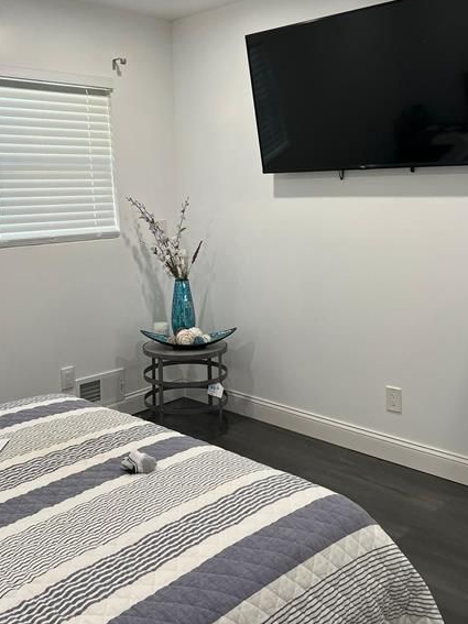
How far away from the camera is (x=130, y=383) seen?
416cm

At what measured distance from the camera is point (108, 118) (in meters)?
3.87

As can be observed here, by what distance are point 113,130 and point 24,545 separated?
111 inches

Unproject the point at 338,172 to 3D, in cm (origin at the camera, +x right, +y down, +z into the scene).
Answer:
(55, -73, 348)

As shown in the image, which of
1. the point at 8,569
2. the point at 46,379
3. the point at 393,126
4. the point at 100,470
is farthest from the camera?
the point at 46,379

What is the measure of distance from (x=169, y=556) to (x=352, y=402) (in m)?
2.25

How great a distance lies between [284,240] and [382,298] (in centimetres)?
69

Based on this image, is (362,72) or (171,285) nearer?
(362,72)

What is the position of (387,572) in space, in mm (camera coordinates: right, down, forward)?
(381, 650, 1722)

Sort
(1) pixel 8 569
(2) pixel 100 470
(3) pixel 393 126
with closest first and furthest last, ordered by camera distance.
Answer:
(1) pixel 8 569 < (2) pixel 100 470 < (3) pixel 393 126

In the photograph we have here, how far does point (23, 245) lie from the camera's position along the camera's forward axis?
3.51 m

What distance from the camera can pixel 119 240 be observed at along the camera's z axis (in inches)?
157

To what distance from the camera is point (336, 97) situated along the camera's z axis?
3.25 metres

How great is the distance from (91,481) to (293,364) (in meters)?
2.11

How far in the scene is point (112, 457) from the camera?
82.6 inches

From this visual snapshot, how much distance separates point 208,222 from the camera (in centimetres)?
419

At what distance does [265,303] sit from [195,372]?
0.81 meters

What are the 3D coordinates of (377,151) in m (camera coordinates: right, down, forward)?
(0.69, -0.78, 3.20)

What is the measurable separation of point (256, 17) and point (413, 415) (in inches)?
91.5

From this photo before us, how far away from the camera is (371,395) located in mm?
3571

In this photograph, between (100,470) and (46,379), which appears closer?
(100,470)

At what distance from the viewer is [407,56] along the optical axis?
2960 millimetres

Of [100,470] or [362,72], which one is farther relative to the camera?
[362,72]
